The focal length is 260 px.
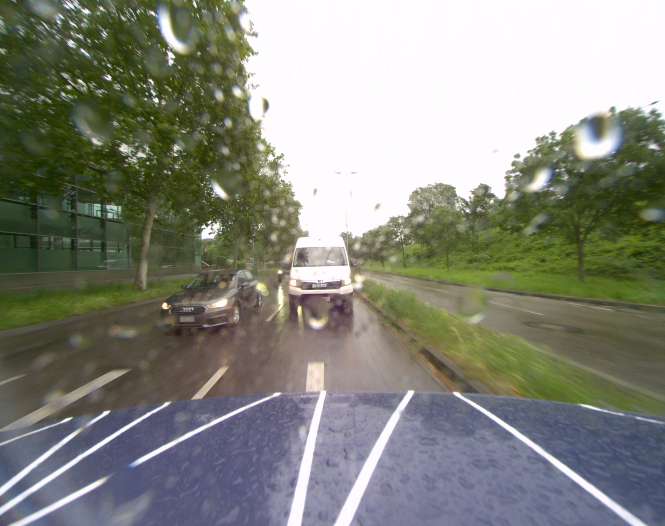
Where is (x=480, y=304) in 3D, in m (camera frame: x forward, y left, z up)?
(10.49, -5.82, -1.63)

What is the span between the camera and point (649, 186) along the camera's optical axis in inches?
441

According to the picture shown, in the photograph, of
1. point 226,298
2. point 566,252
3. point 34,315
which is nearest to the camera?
point 226,298

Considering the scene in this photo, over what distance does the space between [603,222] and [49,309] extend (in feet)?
75.7

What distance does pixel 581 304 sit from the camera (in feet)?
35.6

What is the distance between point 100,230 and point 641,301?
4458 cm

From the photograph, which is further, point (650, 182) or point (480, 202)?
point (480, 202)

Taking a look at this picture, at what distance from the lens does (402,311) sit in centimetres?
599

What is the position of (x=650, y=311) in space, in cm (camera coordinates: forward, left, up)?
(925, -1082, -166)

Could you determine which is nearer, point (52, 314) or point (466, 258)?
point (52, 314)

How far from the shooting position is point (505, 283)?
680 inches

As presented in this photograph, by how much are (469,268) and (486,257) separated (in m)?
2.69

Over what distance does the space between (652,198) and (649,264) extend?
4637 millimetres

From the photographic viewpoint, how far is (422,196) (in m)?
45.6

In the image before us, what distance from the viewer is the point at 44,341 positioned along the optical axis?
5973mm

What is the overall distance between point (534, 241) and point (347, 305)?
27156 millimetres

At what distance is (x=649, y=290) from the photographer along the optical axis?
38.3 feet

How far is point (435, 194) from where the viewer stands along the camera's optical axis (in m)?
45.8

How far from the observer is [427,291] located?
14618 millimetres

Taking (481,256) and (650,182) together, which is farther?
(481,256)

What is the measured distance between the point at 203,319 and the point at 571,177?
1768 cm

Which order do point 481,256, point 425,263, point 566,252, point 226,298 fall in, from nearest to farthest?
point 226,298
point 566,252
point 481,256
point 425,263

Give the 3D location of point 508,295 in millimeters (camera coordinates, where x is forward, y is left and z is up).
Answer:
(14109, -9272, -1737)
